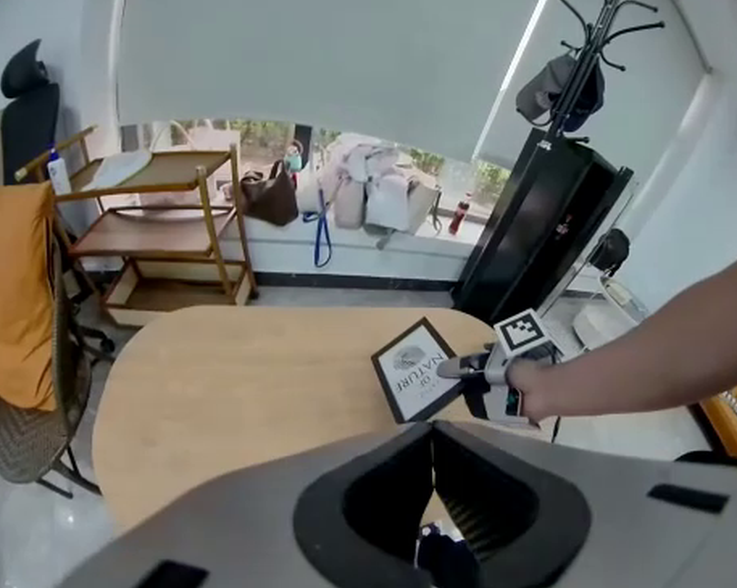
Input: Which one is deeper in the image, the black cabinet @ <545, 229> or pixel <218, 434>?
[A] the black cabinet @ <545, 229>
[B] pixel <218, 434>
Output: A
Input: What's the distance to pixel <378, 147> from the camera position?
[A] 0.956 m
[B] 1.792 m
Output: A
Input: Tell me how far into the scene pixel <565, 118> sits, measured from the camera.
[A] 1.085 m
[B] 0.507 m
[C] 0.237 m
[D] 2.322 m
Output: B
